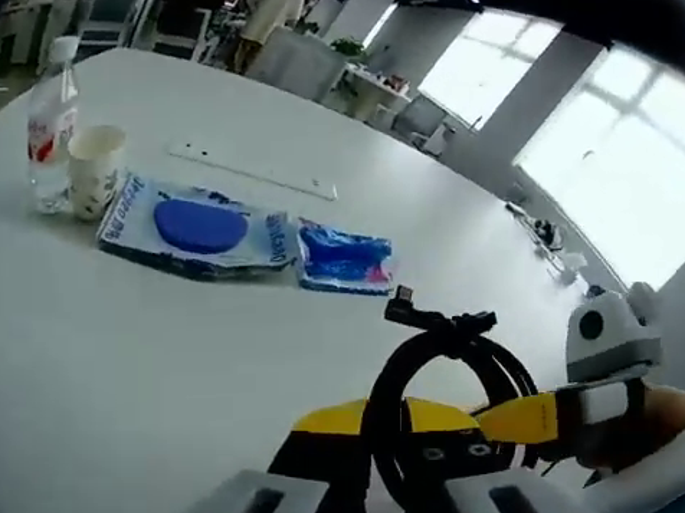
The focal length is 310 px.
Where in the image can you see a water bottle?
(51, 128)

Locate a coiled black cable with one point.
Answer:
(438,364)

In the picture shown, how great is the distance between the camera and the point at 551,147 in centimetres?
207.1

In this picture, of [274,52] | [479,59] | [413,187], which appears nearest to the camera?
[413,187]

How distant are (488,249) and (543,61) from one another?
291.9 centimetres

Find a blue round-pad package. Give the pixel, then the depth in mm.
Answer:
(196, 227), 293 mm

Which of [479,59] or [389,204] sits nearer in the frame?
[389,204]

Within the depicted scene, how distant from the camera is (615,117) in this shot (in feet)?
4.96

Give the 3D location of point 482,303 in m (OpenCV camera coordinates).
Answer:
(0.247, 0.084, 0.493)

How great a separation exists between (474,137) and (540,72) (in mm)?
1060

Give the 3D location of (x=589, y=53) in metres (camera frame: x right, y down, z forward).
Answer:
(2.194, -1.984, 1.632)

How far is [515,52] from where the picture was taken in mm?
2506

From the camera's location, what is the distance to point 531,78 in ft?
7.33

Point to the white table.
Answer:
(89, 357)

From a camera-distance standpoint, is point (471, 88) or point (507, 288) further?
point (471, 88)

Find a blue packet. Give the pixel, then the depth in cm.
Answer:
(343, 253), 37.0 cm

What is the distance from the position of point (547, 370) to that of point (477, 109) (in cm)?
335.9

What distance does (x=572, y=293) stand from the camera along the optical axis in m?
0.90

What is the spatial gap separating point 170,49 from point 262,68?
120.3cm

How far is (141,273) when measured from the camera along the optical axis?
0.24 meters

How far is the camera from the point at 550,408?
10.8cm

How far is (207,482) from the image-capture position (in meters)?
0.15

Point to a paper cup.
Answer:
[97, 171]
